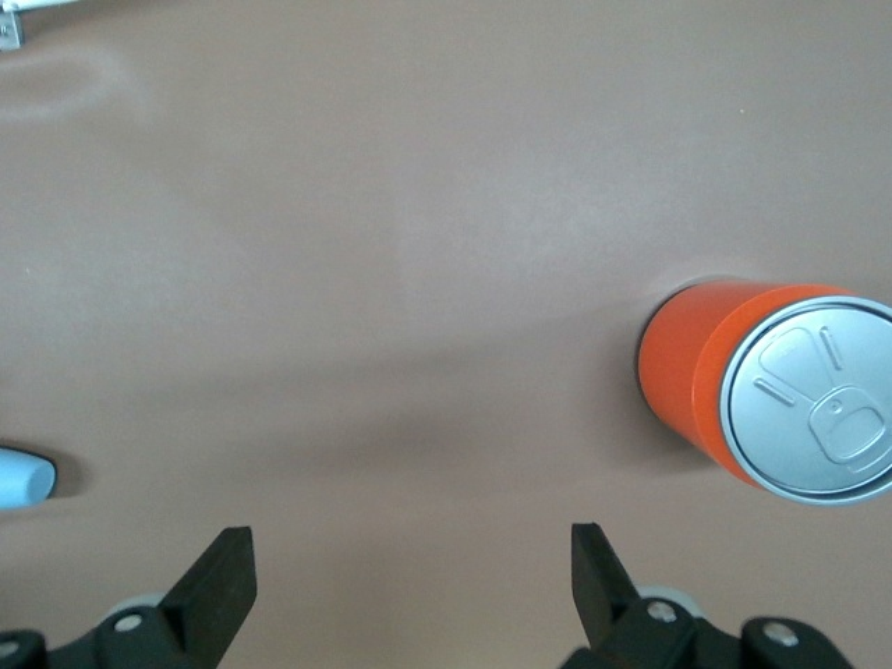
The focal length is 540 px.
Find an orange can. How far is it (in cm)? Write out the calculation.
Position in the image: (770, 375)
Edges: (765, 283), (765, 487)
Size in the image = 487 − 283 = 204 px
True size ≈ 17.2 cm
Distance from the camera = focal length × true size / size in the image = 540 × 17.2 / 204 = 45.5 cm
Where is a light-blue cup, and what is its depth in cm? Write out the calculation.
Position in the image: (25, 474)
Edges: (27, 455), (27, 505)
Size in the image = 505 − 455 = 50 px
True size ≈ 6.0 cm
Distance from the camera = focal length × true size / size in the image = 540 × 6.0 / 50 = 64.8 cm
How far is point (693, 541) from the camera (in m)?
0.65
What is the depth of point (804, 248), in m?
0.59
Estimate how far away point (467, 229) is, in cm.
61.7
